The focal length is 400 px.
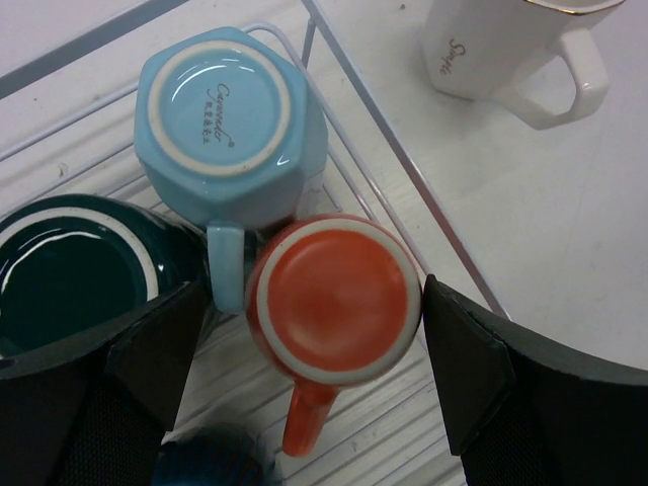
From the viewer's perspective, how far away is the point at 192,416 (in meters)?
0.25

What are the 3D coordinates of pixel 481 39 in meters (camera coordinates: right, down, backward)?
(0.075, -0.102, -0.194)

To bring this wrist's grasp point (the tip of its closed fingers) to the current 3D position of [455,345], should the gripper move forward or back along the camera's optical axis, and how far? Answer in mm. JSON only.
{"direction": "back", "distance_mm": 39}

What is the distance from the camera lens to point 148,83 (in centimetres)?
13.0

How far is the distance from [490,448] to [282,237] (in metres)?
0.09

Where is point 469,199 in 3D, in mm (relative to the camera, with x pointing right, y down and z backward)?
(93, -31, -264)

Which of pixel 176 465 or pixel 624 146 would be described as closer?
pixel 176 465

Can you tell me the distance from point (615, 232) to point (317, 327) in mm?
243

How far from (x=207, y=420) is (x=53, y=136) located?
8.28 inches

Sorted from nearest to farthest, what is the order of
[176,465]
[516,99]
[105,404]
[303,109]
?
[105,404] < [303,109] < [176,465] < [516,99]

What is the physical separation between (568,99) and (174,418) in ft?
1.00

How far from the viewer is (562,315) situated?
0.856 feet

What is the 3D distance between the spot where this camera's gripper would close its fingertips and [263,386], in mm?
125

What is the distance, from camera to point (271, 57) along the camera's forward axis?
0.13m

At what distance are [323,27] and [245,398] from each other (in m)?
0.25

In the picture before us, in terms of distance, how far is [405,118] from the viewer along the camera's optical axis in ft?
0.88

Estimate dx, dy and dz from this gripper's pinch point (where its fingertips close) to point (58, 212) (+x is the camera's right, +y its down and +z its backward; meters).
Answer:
(-0.096, -0.037, -0.001)

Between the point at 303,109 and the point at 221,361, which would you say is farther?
the point at 221,361

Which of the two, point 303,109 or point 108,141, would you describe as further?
point 108,141

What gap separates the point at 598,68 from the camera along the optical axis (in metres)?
0.17

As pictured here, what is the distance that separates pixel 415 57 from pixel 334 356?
225mm

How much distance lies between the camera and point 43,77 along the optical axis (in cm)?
26.0

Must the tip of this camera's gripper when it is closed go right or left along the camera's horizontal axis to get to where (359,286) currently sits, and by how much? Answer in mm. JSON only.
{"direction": "right", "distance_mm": 18}

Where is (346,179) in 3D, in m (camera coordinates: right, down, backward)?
(0.011, -0.044, -0.262)

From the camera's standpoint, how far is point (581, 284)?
26.3 cm

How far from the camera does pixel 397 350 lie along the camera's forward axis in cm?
13.5

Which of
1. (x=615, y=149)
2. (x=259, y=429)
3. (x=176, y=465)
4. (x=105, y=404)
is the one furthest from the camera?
(x=615, y=149)
